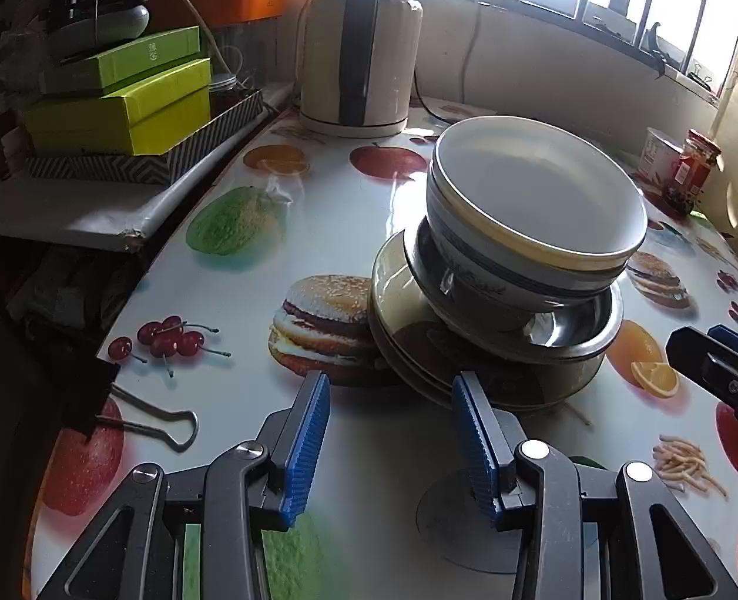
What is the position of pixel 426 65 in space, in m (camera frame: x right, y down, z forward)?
(0.099, -0.422, 0.546)

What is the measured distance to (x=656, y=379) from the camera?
199 mm

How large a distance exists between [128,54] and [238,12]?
18.7 centimetres

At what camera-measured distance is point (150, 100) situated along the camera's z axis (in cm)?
27.8

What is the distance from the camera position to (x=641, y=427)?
17.4cm

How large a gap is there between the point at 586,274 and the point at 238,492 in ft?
0.440

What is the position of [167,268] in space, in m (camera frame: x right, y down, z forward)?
(-0.148, -0.022, 0.235)

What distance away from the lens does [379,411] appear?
7.14 inches

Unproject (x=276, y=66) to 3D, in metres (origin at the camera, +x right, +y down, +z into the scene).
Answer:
(-0.181, -0.437, 0.563)

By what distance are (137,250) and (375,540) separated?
29.2cm

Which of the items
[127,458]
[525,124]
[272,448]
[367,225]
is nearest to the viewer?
[272,448]

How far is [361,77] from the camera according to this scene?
0.299 metres

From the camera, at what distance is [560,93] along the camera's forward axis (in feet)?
1.742

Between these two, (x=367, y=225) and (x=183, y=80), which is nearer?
(x=367, y=225)

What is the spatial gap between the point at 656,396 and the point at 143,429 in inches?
12.82

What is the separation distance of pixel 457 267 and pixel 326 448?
0.346 feet

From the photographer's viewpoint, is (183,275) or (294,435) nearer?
(294,435)

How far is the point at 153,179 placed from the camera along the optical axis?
0.308 m

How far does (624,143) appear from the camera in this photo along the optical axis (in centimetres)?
56.0

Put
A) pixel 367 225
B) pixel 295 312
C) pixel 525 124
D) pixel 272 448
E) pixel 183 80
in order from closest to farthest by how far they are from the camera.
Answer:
pixel 272 448 → pixel 525 124 → pixel 295 312 → pixel 367 225 → pixel 183 80

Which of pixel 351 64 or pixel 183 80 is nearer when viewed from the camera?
pixel 351 64

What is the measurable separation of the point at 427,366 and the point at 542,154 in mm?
137

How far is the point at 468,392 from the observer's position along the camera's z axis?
0.101 metres
